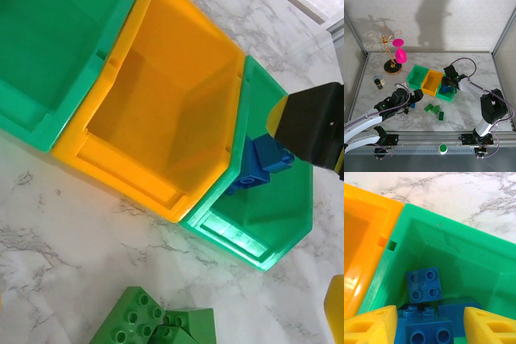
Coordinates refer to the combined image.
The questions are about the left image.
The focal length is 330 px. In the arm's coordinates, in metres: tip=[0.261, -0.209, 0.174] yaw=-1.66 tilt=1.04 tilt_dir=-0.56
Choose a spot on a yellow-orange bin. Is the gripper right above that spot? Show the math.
Yellow-orange bin: pixel (168, 114)
Where the gripper would land: (12, 297)
Error right in the image: about 0.125 m
Error up in the image: about 0.189 m
Image right, in the arm's axes = (cos(yaw), sin(yaw)) = (cos(-1.66), sin(-1.66)) = (-0.089, -0.996)
Image up, in the arm's axes = (-sin(yaw), cos(yaw)) = (0.996, -0.089)
Move = error right * image right + error up * image up = 0.125 * (-0.089, -0.996) + 0.189 * (0.996, -0.089) = (0.177, -0.141) m
New position = tip + move = (0.261, -0.209) + (0.177, -0.141) = (0.438, -0.350) m
Distance to move = sqrt(0.177^2 + (-0.141)^2) = 0.226 m
Lined up (within 0.02 m)? 0.226 >= 0.02, so no
